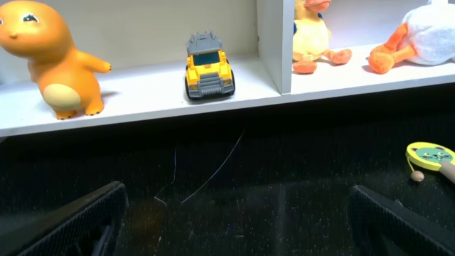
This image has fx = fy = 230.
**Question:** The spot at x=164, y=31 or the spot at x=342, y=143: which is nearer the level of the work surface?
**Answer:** The spot at x=342, y=143

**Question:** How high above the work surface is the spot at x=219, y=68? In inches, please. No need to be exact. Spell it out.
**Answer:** Six inches

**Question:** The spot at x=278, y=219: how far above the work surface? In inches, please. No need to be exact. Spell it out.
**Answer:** Zero inches

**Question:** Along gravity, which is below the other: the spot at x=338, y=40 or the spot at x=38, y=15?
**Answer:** The spot at x=338, y=40

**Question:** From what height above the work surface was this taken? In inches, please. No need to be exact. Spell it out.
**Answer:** Nine inches

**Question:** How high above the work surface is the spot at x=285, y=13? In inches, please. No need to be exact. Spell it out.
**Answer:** Eight inches

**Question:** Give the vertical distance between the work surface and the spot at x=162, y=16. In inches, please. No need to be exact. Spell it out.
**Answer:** Seven inches

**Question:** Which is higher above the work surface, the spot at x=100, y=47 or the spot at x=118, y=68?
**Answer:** The spot at x=100, y=47

